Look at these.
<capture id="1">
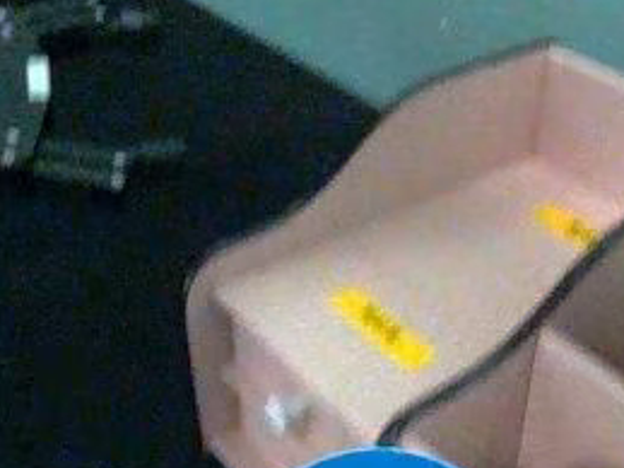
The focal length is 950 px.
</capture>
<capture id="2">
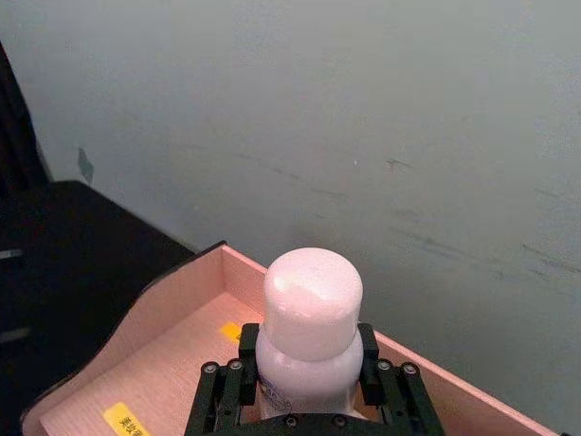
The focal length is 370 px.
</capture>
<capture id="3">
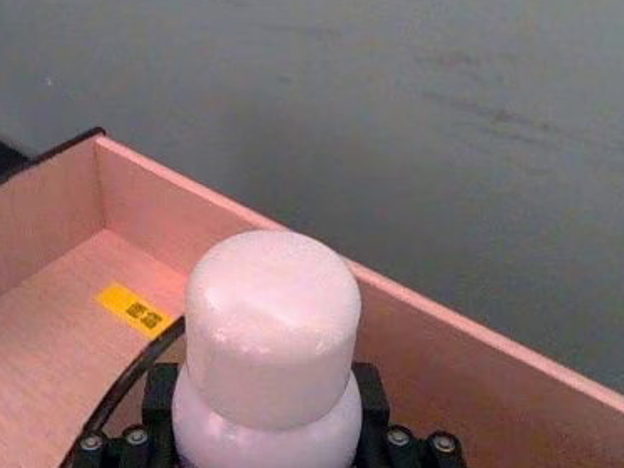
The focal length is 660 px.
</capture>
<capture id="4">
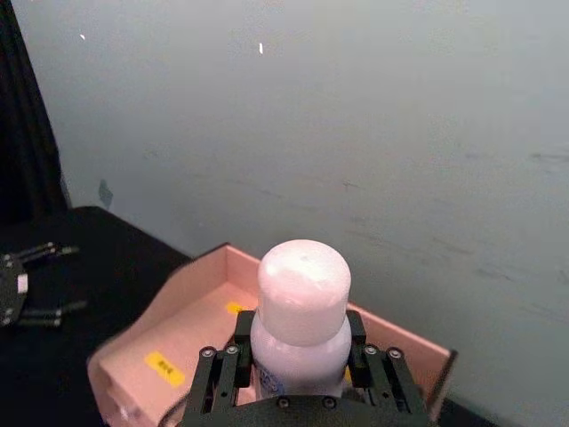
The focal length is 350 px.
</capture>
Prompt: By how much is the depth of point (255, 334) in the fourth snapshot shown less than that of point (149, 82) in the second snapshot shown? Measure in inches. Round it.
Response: 13 in.

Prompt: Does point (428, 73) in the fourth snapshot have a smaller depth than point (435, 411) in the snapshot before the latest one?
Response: No.

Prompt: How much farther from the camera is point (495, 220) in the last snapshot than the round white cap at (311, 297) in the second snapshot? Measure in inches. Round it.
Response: 8 in.

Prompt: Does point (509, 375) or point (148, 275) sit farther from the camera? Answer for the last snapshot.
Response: Point (148, 275).

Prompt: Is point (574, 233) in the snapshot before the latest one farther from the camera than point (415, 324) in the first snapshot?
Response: No.

